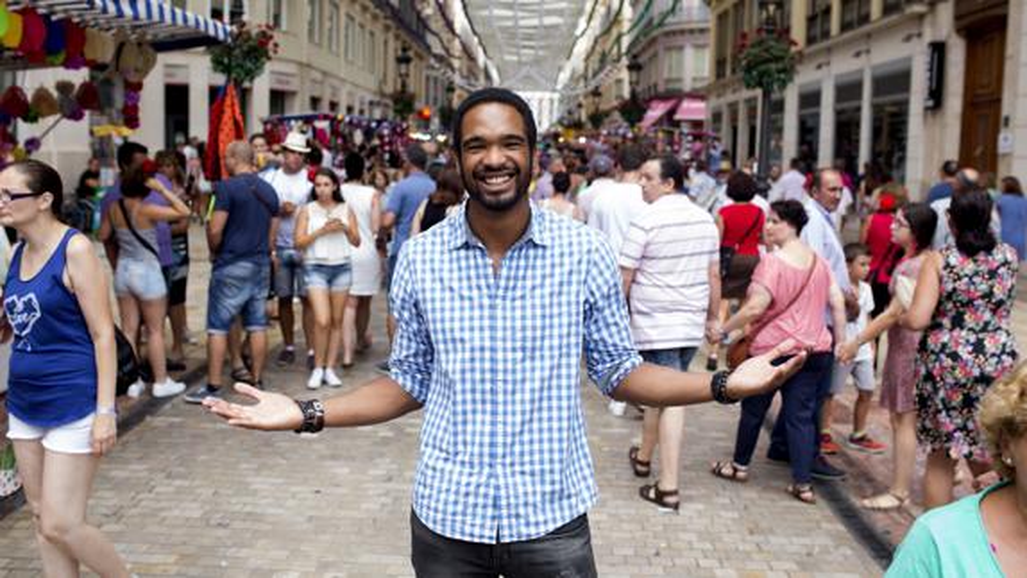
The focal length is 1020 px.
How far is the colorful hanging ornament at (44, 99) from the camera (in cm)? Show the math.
Edge pixels: (42, 85), (42, 118)
Real size ≈ 26.7 cm
Apparent size = 118 - 85 = 33 px
Depth = focal length * real size / apparent size = 1020 * 26.7 / 33 = 825.3 cm
